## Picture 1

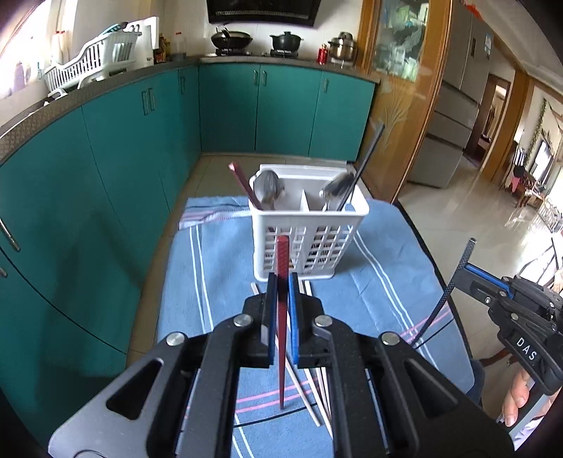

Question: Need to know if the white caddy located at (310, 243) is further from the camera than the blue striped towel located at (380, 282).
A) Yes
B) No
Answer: B

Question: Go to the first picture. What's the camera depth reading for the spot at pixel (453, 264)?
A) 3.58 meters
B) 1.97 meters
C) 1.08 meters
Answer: C

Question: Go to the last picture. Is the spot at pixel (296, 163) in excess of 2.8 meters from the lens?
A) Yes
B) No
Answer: B

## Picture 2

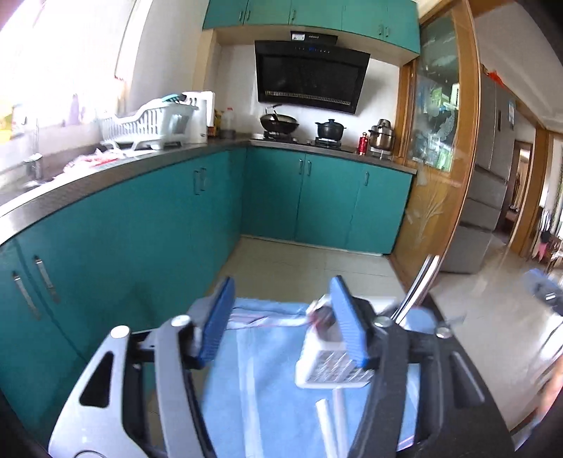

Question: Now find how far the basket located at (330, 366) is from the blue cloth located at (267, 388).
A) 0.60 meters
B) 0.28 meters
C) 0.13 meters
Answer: C

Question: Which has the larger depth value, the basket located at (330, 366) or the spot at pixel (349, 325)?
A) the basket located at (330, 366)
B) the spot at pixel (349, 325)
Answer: A

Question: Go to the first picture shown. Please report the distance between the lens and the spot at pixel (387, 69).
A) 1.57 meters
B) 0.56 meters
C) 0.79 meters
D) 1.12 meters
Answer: D

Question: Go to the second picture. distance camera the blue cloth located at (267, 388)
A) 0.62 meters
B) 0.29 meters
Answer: B

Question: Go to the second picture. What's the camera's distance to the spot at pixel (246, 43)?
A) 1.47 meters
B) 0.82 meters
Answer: A

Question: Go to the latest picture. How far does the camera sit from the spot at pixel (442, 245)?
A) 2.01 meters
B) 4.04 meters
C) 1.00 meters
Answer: C

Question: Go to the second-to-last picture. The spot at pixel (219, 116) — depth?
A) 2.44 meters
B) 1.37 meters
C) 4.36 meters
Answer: B

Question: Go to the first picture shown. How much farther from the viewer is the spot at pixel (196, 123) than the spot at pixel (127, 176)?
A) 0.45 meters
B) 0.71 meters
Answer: B

